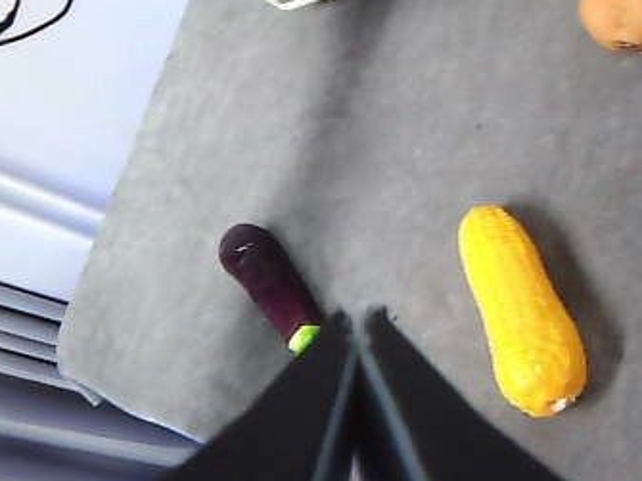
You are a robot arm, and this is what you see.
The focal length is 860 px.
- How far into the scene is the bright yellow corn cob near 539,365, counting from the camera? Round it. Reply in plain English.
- It's about 17 inches away.
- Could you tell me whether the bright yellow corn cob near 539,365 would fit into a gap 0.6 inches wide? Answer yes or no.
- no
